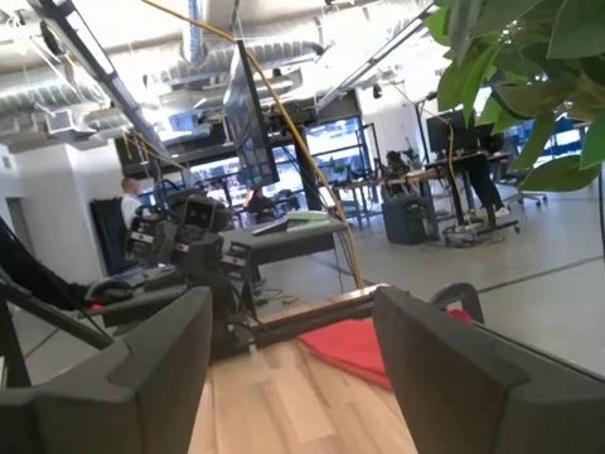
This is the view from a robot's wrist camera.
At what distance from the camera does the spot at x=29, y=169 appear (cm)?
Somewhere near 471.1 centimetres.

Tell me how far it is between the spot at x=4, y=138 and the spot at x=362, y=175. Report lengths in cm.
About 447.5 centimetres.

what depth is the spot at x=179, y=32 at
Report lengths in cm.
That's 419.2 centimetres.

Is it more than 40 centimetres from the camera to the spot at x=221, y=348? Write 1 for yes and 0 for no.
1

